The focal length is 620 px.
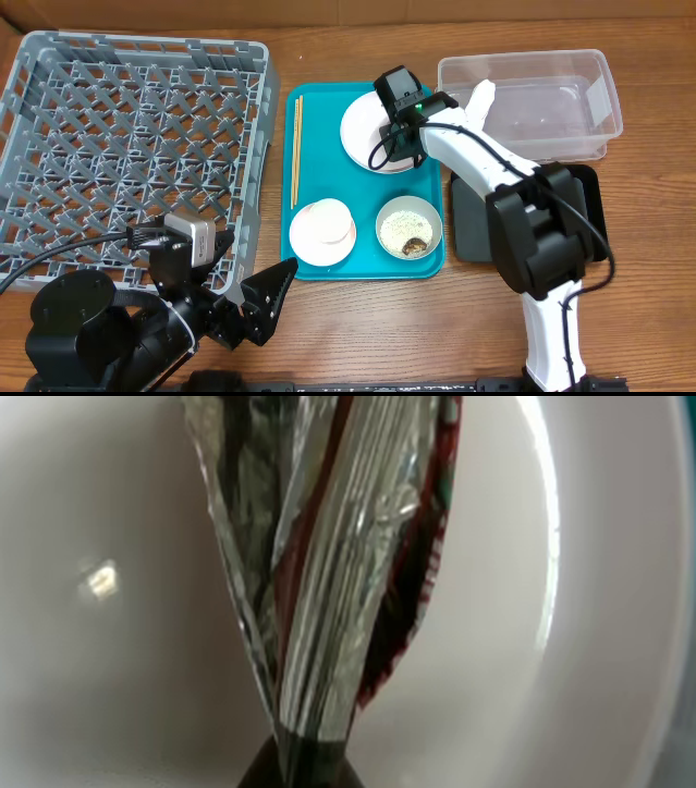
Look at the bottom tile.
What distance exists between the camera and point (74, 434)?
93mm

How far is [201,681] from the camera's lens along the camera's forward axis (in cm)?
10.4

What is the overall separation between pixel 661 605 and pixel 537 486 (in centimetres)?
2.7

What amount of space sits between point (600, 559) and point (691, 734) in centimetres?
4.4

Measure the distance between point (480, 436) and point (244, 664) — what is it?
56 millimetres

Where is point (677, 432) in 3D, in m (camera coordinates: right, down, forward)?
(0.050, -0.024, 0.096)

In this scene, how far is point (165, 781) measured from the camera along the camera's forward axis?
105mm

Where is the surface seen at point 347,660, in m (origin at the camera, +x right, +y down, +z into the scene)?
(0.000, 0.009, 0.080)

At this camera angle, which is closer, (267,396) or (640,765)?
(267,396)

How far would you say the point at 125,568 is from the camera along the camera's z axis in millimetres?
98

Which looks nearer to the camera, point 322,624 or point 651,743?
point 322,624

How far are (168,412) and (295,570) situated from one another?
0.038 meters

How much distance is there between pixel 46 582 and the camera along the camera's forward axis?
9.6 centimetres

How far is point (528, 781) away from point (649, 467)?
2.21 inches

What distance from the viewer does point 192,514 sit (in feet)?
0.325

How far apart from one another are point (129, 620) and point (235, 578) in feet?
0.086

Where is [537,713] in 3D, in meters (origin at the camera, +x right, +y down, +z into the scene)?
(0.033, 0.021, 0.112)

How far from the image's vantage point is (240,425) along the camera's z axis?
84 mm

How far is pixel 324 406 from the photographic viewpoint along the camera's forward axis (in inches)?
3.02

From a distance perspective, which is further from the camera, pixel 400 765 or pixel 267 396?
pixel 400 765

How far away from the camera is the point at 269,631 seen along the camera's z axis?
0.084 meters
